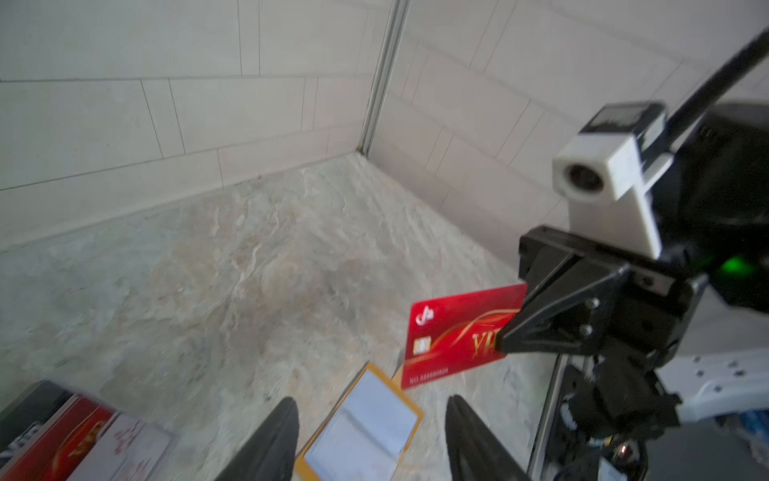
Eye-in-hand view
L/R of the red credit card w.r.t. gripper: right
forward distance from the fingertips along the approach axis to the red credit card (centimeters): 6.2
